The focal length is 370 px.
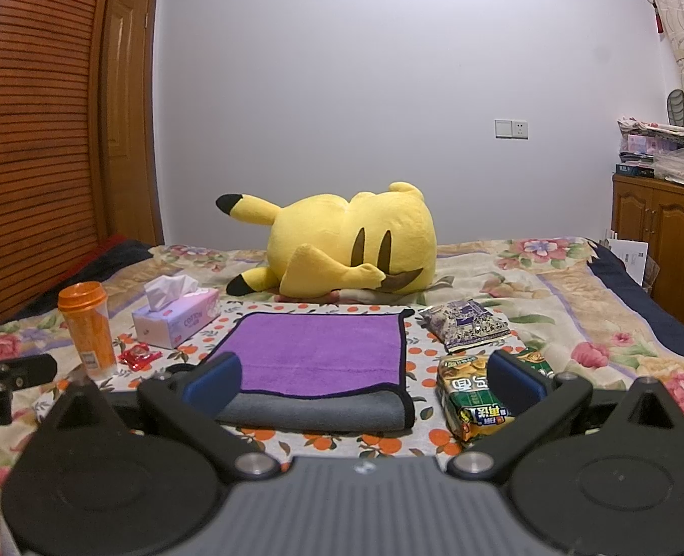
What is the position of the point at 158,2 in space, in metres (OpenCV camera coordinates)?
(-1.231, -1.755, 1.692)

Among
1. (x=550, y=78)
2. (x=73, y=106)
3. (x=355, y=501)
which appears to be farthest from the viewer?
(x=550, y=78)

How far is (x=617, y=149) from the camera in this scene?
148.8 cm

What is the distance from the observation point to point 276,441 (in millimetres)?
366

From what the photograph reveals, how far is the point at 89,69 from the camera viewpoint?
2.743 feet

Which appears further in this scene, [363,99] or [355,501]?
[363,99]

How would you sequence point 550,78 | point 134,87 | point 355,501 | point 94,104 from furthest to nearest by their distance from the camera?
point 134,87 > point 550,78 > point 94,104 > point 355,501

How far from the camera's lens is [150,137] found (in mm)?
1900

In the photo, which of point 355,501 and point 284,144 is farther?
point 284,144

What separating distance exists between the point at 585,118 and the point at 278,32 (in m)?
1.693

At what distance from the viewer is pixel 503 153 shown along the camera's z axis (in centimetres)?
165.0

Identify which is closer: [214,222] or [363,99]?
[363,99]

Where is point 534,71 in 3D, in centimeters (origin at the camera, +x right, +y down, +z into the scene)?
(96.3, -104.9, 148.4)

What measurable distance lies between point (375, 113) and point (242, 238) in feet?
3.246

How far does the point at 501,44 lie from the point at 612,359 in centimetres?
169.4

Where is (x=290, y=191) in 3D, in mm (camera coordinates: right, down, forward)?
(-274, -456, 1917)

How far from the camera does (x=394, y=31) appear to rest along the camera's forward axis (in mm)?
1569

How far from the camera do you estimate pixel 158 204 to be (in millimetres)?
2047

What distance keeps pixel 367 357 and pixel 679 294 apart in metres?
1.385

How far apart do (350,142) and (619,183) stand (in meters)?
1.434

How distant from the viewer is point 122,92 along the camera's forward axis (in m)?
1.602

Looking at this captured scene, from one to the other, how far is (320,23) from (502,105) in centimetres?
103.2

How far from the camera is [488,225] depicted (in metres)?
1.775
